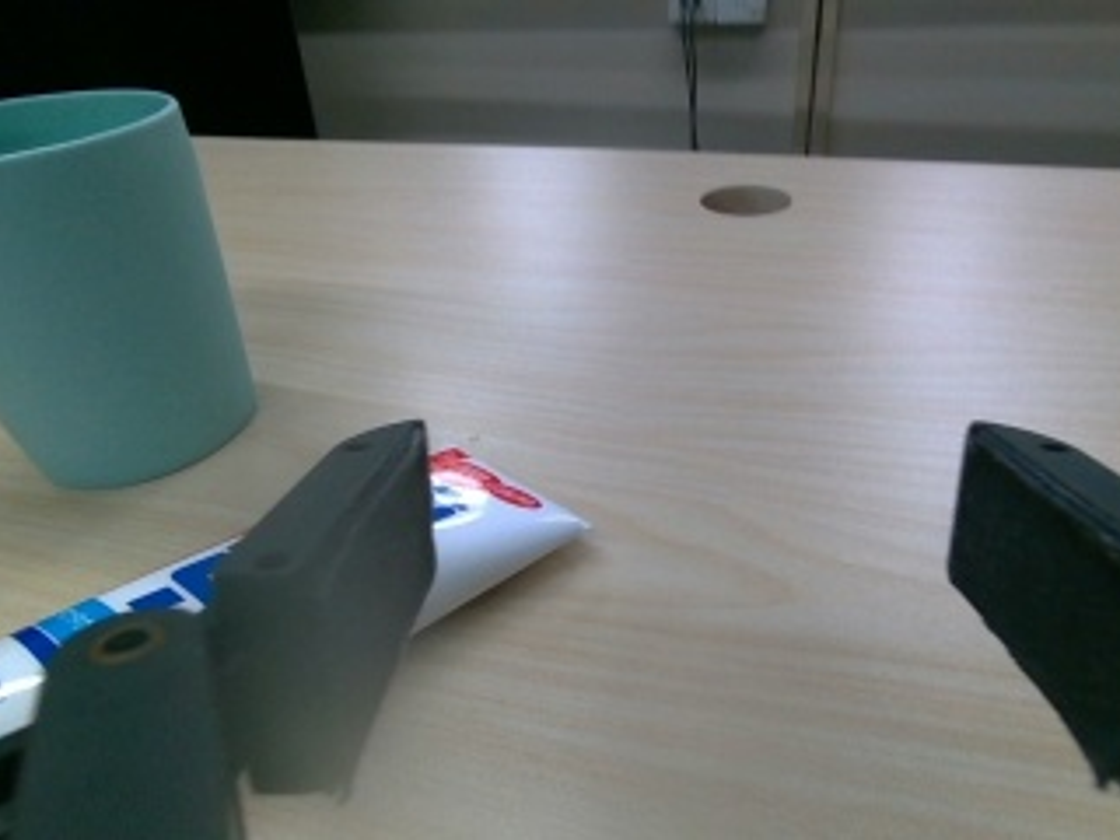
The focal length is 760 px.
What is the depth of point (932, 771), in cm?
14.8
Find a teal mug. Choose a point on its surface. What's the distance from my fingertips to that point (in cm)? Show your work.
Where the fingertips would meet: at (685, 463), depth ≈ 11.2 cm
Teal mug: at (50, 246), depth ≈ 18.9 cm
Ahead = object depth - fingertip depth = 18.9 - 11.2 = 7.7 cm
Right of the fingertips ≈ -15.2 cm
Down from the fingertips ≈ -5.0 cm
Straight-line distance = √(ahead² + right² + down²) = √(7.7² + (-15.2)² + (-5.0)²) = 17.8 cm
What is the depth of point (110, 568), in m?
0.205
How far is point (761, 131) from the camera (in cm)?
140.5
